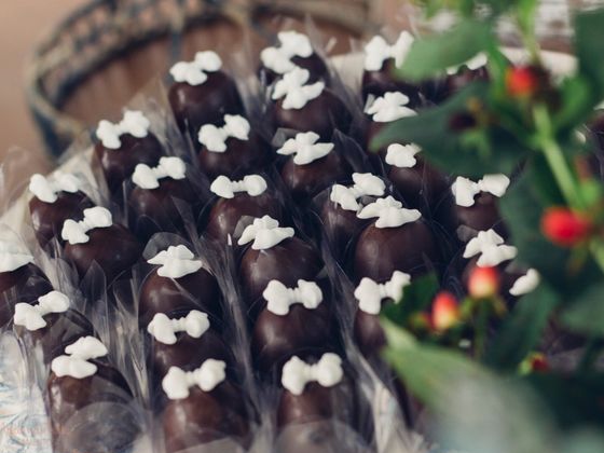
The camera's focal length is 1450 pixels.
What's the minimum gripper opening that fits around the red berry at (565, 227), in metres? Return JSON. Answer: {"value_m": 0.009}
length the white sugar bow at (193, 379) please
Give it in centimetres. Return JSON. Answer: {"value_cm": 2.1}
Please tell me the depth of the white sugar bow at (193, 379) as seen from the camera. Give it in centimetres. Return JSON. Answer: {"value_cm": 47.9}
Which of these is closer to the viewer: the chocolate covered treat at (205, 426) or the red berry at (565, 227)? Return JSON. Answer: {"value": "red berry"}
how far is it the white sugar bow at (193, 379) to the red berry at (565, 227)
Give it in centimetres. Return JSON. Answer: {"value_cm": 18.2}
